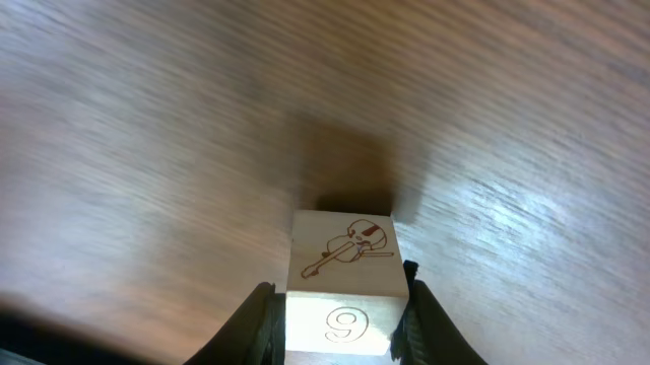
direct distance the surface at column 482, row 15–the surface at column 356, row 273 (m): 0.065
3D dist the surface at column 412, row 130 to the surface at column 242, row 313 (m): 0.061
the surface at column 214, row 329 camera range (m): 0.163
